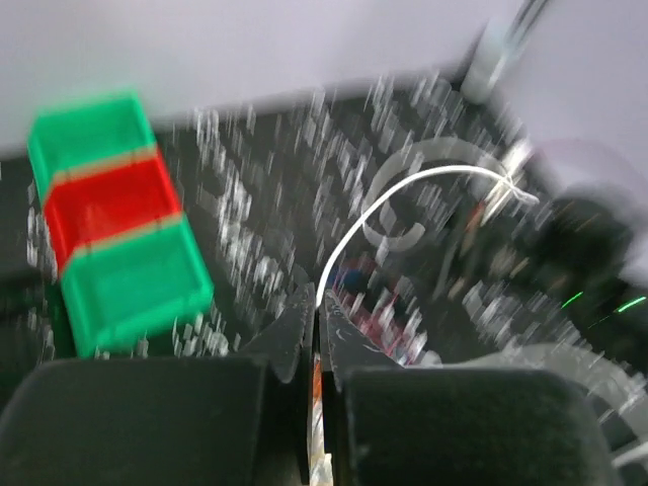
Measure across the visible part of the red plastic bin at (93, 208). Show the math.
Real size ≈ 18.0 cm
Edge pixels: (50, 231), (172, 184)
Apparent size = √((172 - 50)² + (231 - 184)²) = 131 px
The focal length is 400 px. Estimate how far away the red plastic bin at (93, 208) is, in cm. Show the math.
Depth = focal length × real size / apparent size = 400 × 18.0 / 131 = 55.0 cm
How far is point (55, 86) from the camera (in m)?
0.557
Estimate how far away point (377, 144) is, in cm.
73.7
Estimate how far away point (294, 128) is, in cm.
72.7
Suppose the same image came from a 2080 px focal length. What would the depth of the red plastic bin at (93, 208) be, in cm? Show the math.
Depth = focal length × real size / apparent size = 2080 × 18.0 / 131 = 285.8 cm
